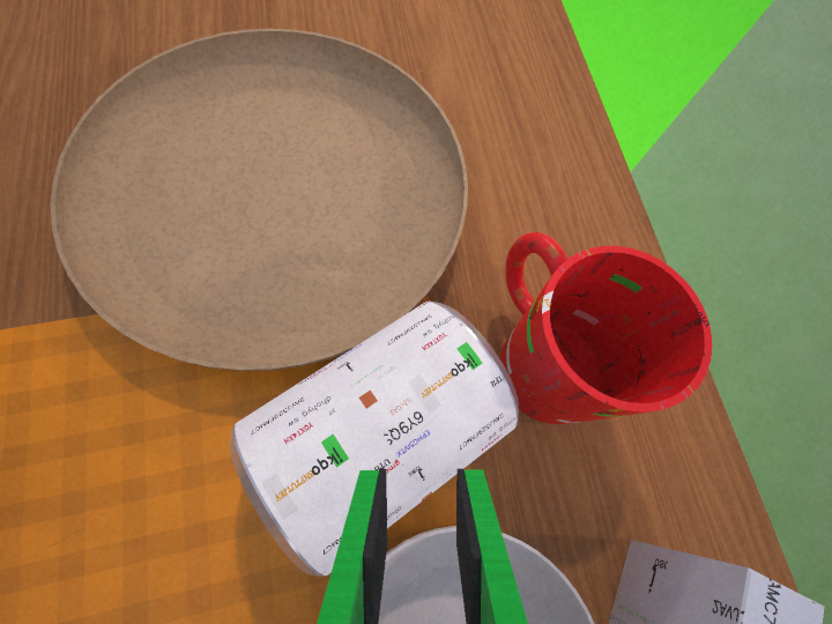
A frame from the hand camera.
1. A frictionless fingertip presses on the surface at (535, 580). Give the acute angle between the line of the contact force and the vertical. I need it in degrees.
60
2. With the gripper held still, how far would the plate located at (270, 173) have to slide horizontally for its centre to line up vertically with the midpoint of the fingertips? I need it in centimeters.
19
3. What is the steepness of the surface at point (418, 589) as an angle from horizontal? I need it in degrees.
0
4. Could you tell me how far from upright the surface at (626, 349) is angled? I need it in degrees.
3
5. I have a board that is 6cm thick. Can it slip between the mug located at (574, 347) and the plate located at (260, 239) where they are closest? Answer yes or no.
No
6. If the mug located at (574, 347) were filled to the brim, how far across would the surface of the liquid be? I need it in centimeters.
7
